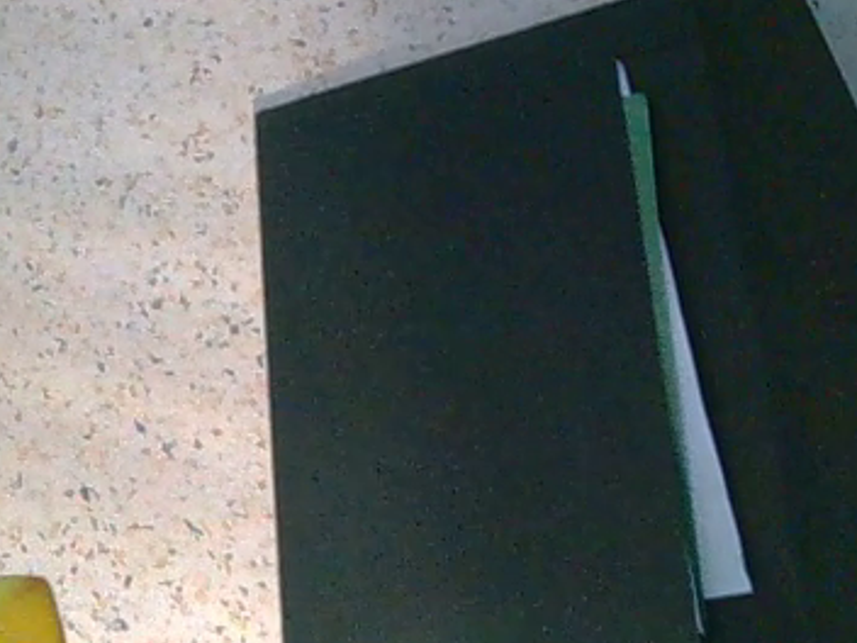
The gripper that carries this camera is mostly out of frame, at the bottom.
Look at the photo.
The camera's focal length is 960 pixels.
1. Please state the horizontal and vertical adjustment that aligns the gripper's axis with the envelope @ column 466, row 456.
Left 0.2 cm, down 6.8 cm.
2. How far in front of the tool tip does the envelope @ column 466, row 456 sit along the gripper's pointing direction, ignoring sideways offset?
11.6 cm.
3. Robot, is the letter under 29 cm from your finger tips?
Yes.
